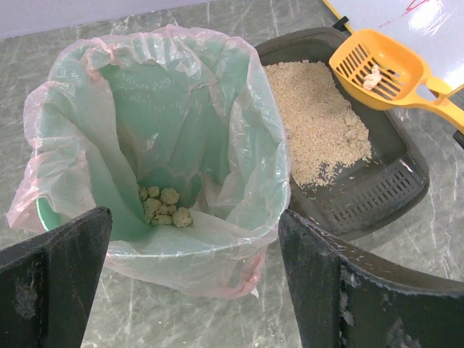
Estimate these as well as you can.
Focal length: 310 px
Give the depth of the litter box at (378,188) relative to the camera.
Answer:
0.48 meters
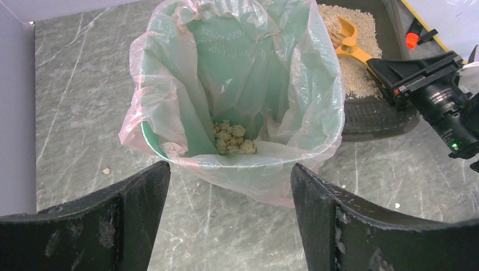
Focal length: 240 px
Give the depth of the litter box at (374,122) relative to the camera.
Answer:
0.44 meters
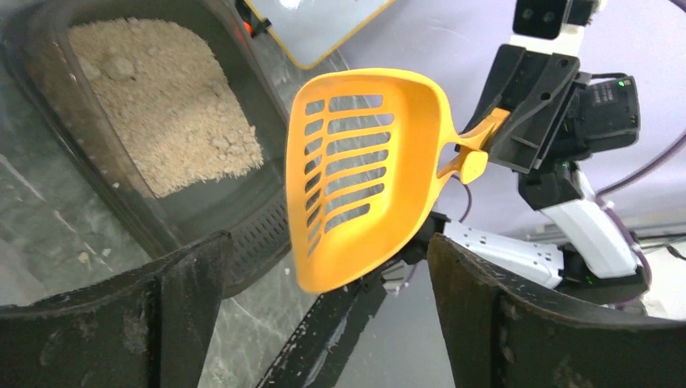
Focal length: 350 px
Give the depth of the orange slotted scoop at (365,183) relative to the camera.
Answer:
0.19 meters
